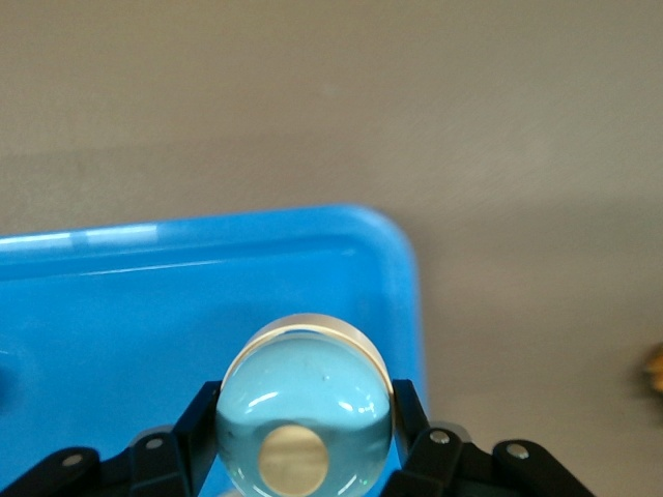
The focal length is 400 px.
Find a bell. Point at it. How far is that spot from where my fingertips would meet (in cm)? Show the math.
Where the fingertips would meet: pixel (307, 396), depth ≈ 16.4 cm
Bell: pixel (306, 409), depth ≈ 11.5 cm
Forward = object depth − fingertip depth = 11.5 − 16.4 = -4.9 cm
Right of the fingertips ≈ 0.3 cm
Down from the fingertips ≈ -1.4 cm
Total distance = √(forward² + right² + down²) = √((-4.9)² + 0.3² + (-1.4)²) = 5.1 cm
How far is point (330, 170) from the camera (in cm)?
22.0
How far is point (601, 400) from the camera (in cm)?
23.8
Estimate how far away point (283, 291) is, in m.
0.224
